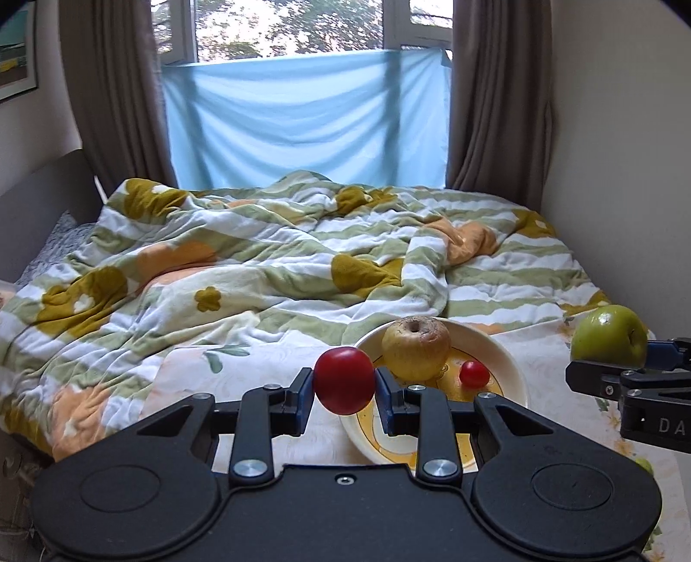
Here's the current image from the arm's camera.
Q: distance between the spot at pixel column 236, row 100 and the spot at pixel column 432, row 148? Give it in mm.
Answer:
Around 930 millimetres
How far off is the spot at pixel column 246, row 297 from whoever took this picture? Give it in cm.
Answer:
Around 70.9 centimetres
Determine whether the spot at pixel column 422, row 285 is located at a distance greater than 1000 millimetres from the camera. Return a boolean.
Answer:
False
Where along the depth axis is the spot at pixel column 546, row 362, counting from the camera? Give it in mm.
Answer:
Around 347 millimetres
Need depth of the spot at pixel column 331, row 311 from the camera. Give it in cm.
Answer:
Around 70.7 centimetres
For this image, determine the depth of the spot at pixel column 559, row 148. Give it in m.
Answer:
Around 0.976 metres
